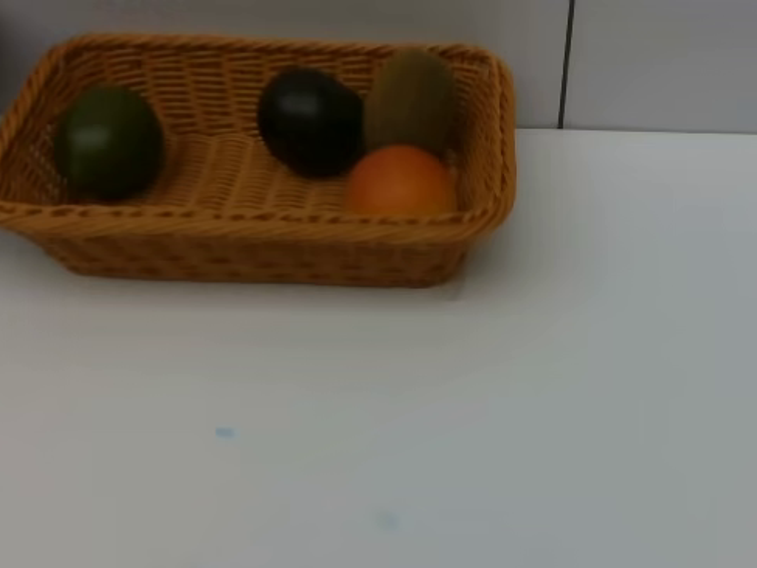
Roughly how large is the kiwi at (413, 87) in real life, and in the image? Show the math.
Physical span: about 6.6 cm
Edge pixels: (408, 145), (417, 48)
Apparent span = sqrt((417 - 408)^2 + (145 - 48)^2) = 97 px
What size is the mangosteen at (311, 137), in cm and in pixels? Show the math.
Physical span: about 6.8 cm
Edge pixels: (311, 69), (311, 177)
Apparent span = 177 - 69 = 108 px
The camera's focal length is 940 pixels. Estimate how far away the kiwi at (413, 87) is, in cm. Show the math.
Depth = focal length * physical span / apparent span = 940 * 6.6 / 97 = 64.0 cm
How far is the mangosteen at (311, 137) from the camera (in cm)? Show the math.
Depth = focal length * physical span / apparent span = 940 * 6.8 / 108 = 59.2 cm
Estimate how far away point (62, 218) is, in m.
0.508
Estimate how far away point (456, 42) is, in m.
0.663
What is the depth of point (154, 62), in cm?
63.4
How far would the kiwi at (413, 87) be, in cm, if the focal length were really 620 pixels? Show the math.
Depth = focal length * physical span / apparent span = 620 * 6.6 / 97 = 42.2 cm
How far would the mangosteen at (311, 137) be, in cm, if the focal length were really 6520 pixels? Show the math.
Depth = focal length * physical span / apparent span = 6520 * 6.8 / 108 = 410.5 cm
